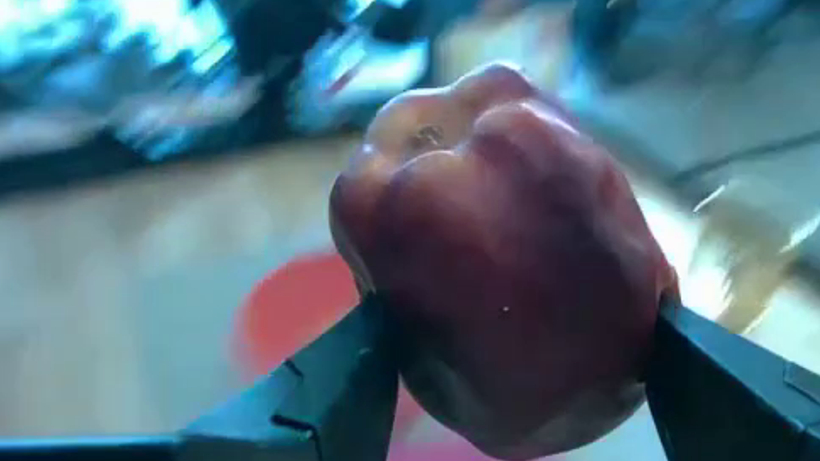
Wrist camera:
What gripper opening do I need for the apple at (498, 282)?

About 0.046 m, judging by the image.

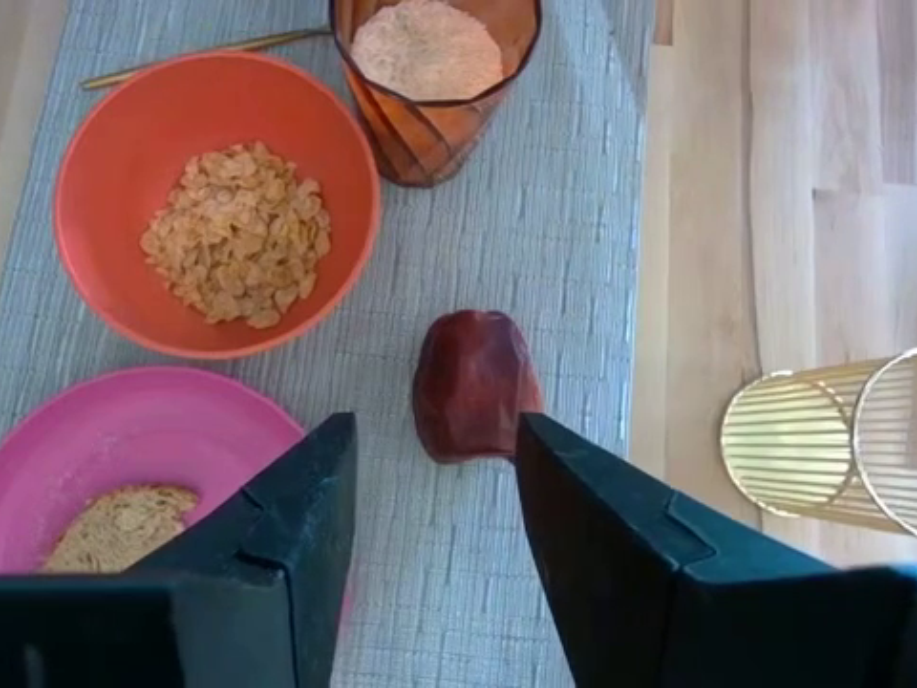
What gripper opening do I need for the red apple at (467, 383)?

About 0.062 m, judging by the image.

